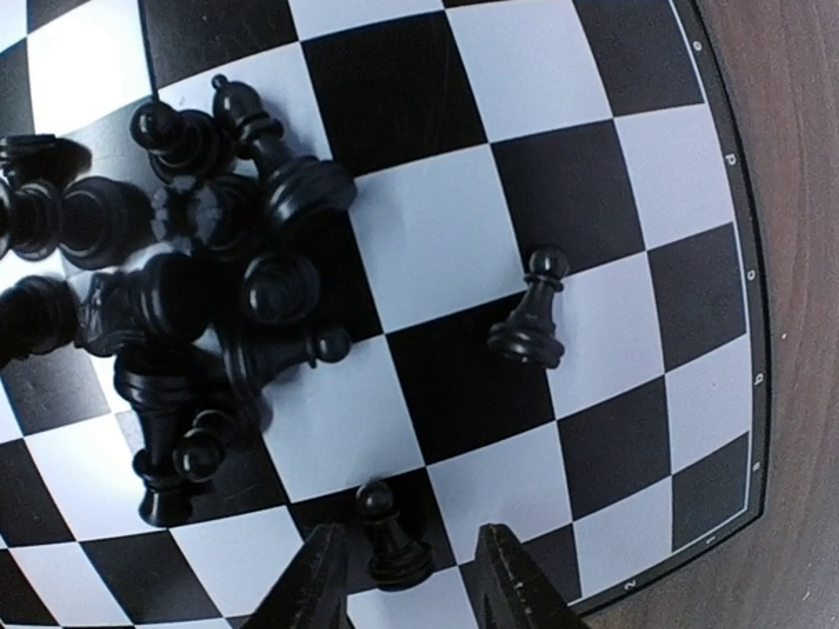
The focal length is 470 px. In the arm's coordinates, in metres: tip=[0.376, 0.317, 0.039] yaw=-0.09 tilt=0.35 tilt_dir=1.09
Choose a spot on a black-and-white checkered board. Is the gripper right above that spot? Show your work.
Black-and-white checkered board: at (509, 112)
Where the gripper would land: (409, 541)
Gap right in the image ≈ 0.023 m
Gap up in the image ≈ 0.092 m
Image right, in the arm's axes = (cos(yaw), sin(yaw)) = (cos(-0.09), sin(-0.09)) = (0.996, -0.090)
Image up, in the arm's axes = (-sin(yaw), cos(yaw)) = (0.090, 0.996)
Move = gap right × image right + gap up × image up = 0.023 × (0.996, -0.090) + 0.092 × (0.090, 0.996) = (0.031, 0.090) m
New position = tip + move = (0.376, 0.317) + (0.031, 0.090) = (0.407, 0.407) m
Distance to move = √(0.031² + 0.090²) = 0.095 m
Lined up (within 0.02 m)? 0.095 ≥ 0.02, so no
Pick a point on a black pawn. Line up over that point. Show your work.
Black pawn: at (525, 340)
Where the gripper would land: (409, 541)
Gap right in the image ≈ 0.021 m
Gap up in the image ≈ 0.047 m
Image right, in the arm's axes = (cos(yaw), sin(yaw)) = (cos(-0.09), sin(-0.09)) = (0.996, -0.090)
Image up, in the arm's axes = (-sin(yaw), cos(yaw)) = (0.090, 0.996)
Move = gap right × image right + gap up × image up = 0.021 × (0.996, -0.090) + 0.047 × (0.090, 0.996) = (0.025, 0.045) m
New position = tip + move = (0.376, 0.317) + (0.025, 0.045) = (0.401, 0.362) m
Distance to move = √(0.025² + 0.045²) = 0.051 m
Already lined up (within 0.02 m)? 0.051 ≥ 0.02, so no
